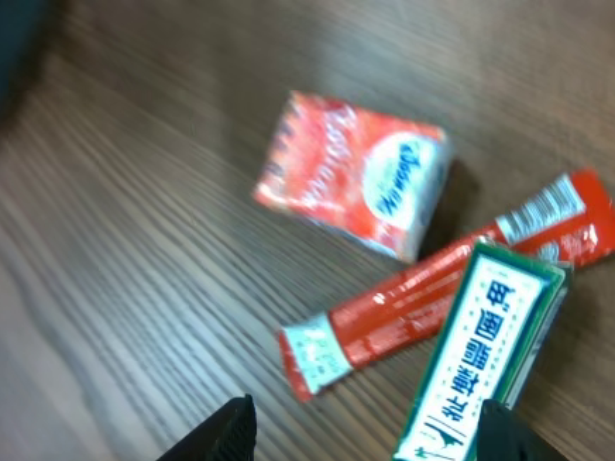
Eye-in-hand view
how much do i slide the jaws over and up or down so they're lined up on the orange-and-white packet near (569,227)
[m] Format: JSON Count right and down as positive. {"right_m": 0.08, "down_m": -0.01}
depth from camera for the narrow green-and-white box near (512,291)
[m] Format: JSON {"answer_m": 0.15}
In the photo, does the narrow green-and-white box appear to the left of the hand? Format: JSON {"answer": false}
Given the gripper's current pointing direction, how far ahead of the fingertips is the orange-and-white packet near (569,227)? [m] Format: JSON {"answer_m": 0.09}
